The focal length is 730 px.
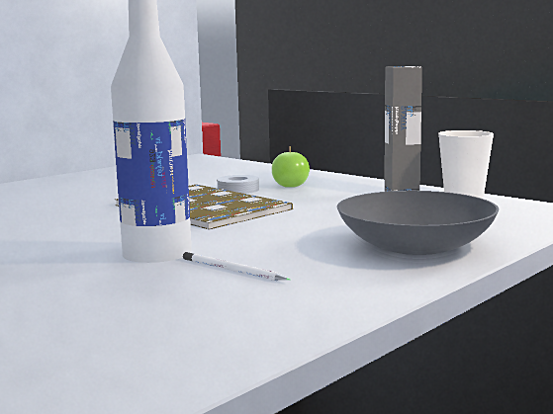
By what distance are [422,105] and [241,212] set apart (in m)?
0.60

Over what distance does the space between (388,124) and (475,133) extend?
12.9 cm

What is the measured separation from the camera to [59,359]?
552 mm

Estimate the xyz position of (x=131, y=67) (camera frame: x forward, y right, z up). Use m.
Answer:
(0.754, -0.149, 0.143)

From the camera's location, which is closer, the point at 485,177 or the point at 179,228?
the point at 179,228

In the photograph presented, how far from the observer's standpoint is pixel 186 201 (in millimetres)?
801

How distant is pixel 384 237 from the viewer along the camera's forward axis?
2.481ft

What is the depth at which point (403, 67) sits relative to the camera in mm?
1039

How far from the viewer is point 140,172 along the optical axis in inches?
30.20

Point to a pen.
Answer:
(234, 267)

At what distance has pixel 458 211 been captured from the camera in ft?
2.85

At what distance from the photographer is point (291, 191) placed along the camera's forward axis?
3.765 feet

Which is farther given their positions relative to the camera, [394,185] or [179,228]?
[394,185]

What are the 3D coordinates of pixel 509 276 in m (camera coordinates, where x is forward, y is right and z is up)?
(0.755, 0.246, -0.073)

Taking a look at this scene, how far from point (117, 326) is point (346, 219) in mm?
287

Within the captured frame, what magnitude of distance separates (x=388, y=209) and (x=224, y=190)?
1.034ft

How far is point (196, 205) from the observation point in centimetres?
101.9

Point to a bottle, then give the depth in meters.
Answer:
[149, 136], 0.759 meters

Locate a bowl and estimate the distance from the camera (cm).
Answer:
(417,213), 89.0 cm
